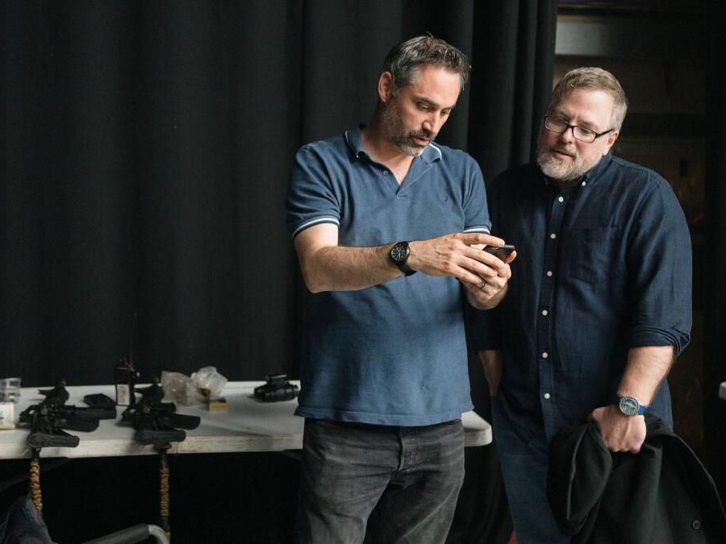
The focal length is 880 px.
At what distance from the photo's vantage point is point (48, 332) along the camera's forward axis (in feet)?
10.8

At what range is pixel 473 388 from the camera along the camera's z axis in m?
3.54

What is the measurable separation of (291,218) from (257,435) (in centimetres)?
74

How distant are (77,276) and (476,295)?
184cm

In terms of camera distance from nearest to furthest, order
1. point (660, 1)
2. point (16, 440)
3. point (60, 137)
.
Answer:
point (16, 440) → point (60, 137) → point (660, 1)

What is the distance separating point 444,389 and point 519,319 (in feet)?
0.88

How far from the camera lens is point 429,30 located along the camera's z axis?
3606mm

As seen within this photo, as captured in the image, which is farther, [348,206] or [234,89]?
[234,89]

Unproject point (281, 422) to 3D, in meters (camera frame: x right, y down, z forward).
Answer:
(-0.24, 0.44, 2.55)

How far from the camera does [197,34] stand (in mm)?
3345

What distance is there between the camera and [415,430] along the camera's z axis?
1.96 meters

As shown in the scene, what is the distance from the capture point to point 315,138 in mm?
3394

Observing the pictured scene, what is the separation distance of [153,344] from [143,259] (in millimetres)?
333

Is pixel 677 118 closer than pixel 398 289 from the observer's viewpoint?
No

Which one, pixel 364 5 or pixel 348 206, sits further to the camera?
pixel 364 5

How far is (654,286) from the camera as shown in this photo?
1.93 metres

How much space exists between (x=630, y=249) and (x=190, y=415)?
53.4 inches

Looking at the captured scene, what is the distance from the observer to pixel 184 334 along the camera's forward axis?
11.1ft

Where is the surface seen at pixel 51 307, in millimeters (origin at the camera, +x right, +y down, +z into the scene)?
(-1177, 134, 3283)

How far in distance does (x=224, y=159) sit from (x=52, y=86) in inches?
27.2

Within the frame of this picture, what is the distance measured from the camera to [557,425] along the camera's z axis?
80.8 inches

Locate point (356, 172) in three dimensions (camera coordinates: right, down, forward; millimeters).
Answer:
(-15, -221, 1969)

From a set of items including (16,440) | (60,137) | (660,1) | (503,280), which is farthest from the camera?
(660,1)
